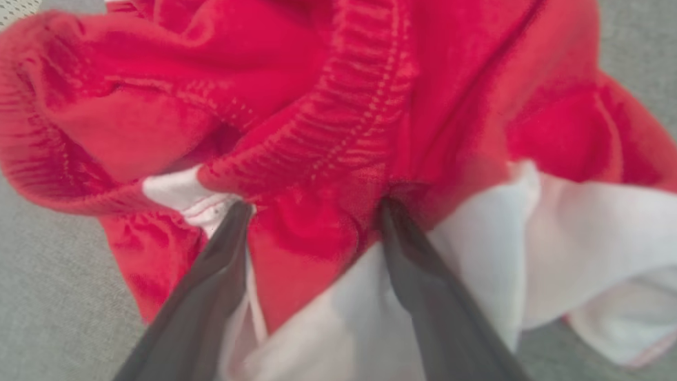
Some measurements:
### If you stretched a string from point column 575, row 355 straight to point column 103, row 372, how long would it be? Round it.
0.15 metres

### If I'm looking through this camera, how far away is point column 575, row 355? Round it.
0.10 metres

### Let me know how far beyond point column 461, row 360 point column 50, row 366 sits along the viewing direction. Round it.
0.05 metres

### What's the camera's distance to point column 571, row 342? Round it.
0.10 metres

### So how far away from us is point column 68, row 372 in this picture? Round it.
0.11 metres

### Can you tell how far point column 629, row 36 is from the camera? Round it.
0.11 metres

### Let me know the depth of point column 103, row 372. Round it.
0.11 metres

### Could you tell me how far apart point column 68, row 372 and point column 461, row 360 really are? Round it.
0.13 metres

